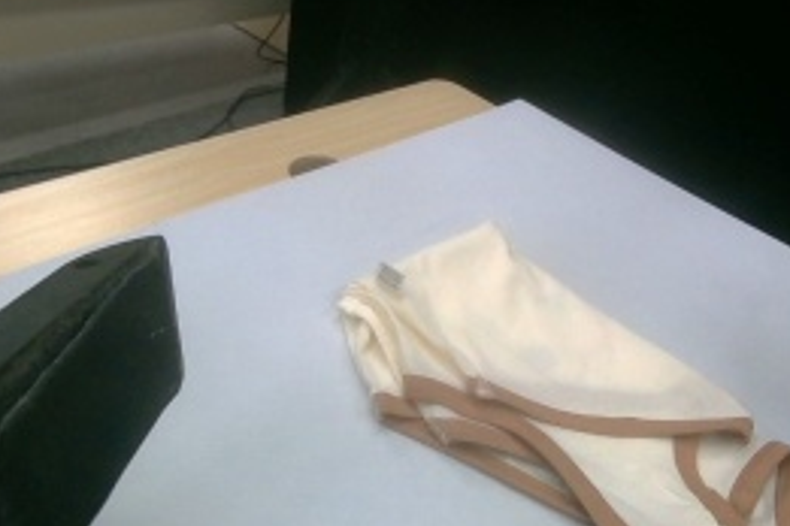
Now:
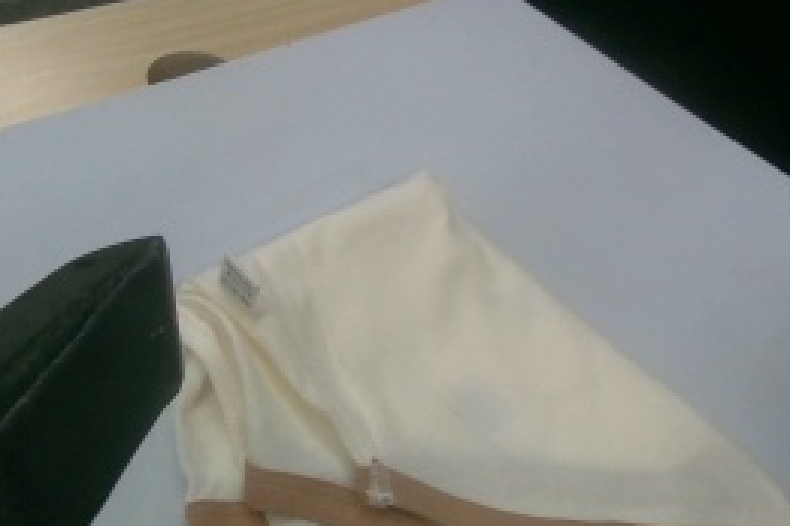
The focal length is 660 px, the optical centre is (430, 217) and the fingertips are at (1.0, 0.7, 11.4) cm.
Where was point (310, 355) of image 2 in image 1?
[431, 323]
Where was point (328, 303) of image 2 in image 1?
[437, 295]
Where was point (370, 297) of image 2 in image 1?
[463, 294]
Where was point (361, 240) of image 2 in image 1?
[453, 260]
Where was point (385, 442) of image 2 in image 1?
[483, 369]
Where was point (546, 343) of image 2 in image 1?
[578, 324]
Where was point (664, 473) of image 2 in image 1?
[659, 393]
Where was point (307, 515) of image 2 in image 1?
[442, 402]
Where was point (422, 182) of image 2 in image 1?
[488, 227]
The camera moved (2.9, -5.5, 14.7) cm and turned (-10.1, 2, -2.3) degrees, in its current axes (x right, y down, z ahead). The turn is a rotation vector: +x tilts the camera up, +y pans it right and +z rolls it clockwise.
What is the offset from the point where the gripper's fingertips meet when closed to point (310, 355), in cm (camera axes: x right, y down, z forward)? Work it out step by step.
Same point in image 1: (431, 323)
Lens distortion: small
Without the rotation = (431, 323) rotated by (10.1, -2, 2.3) degrees = (406, 205)
Shift in y = 205 - 355 = -150 px
Pixels from centre = 205 - 217 = -12 px
Depth = (focal length × move down - pixels from centre × move ahead) / shift = (660 × (-5.5) - (-12) × 14.7) / (-150) = (-3630 - (-176.4)) / (-150) = -3453.6 / (-150) = 23.0 cm
Right of the camera = (x - centre x) × depth / focal length = (310 - 430) × 23.0 / 660 = -4.2 cm
Down from the camera = (y - centre y) × depth / focal length = (355 - 217) × 23.0 / 660 = 4.8 cm
From the fingertips = (right, down, depth) - fingertips = (-4.2, 4.8, 23.0) - (1.0, 0.7, 11.4) = (-5.2, 4.1, 11.6) cm
Would the fingertips close on that exact spot? no
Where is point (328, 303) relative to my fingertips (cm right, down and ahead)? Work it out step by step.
Same point in image 1: (437, 295)
Lens distortion: small
Without the rotation = (437, 295) rotated by (10.1, -2, 2.3) degrees = (413, 178)
Shift in y = 178 - 303 = -125 px
Pixels from centre = 178 - 217 = -39 px
Depth = (focal length × move down - pixels from centre × move ahead) / shift = (660 × (-5.5) - (-39) × 14.7) / (-125) = (-3630 - (-573.3)) / (-125) = -3056.7 / (-125) = 24.5 cm
Right of the camera = (x - centre x) × depth / focal length = (328 - 430) × 24.5 / 660 = -3.8 cm
Down from the camera = (y - centre y) × depth / focal length = (303 - 217) × 24.5 / 660 = 3.2 cm
From the fingertips = (right, down, depth) - fingertips = (-3.8, 3.2, 24.5) - (1.0, 0.7, 11.4) = (-4.8, 2.5, 13.1) cm
Would the fingertips close on that exact spot? no
